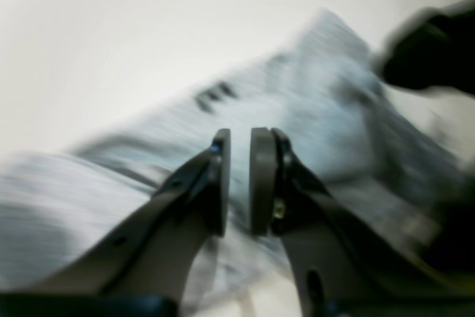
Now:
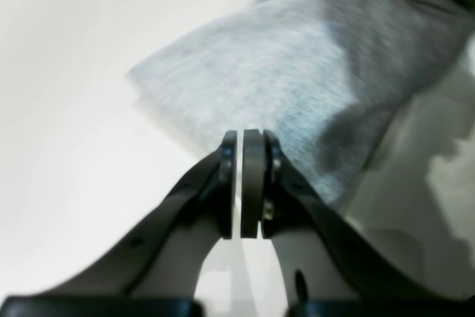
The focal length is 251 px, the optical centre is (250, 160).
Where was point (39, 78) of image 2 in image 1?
out of view
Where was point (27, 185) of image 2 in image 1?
out of view
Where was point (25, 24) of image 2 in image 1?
out of view
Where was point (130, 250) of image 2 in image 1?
on the gripper
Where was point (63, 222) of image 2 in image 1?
out of view
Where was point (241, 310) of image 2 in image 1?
out of view
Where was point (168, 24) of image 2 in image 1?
[35, 123]
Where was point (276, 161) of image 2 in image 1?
on the gripper
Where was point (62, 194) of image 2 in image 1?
out of view
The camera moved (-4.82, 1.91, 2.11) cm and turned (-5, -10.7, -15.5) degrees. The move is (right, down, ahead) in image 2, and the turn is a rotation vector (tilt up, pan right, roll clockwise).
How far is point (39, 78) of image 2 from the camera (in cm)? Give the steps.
Same point in image 1: out of view, so can't triangulate
Depth by eye ≈ 17.1 cm
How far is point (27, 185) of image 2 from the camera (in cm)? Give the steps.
Same point in image 1: out of view, so can't triangulate
Depth by eye ≈ 15.8 cm
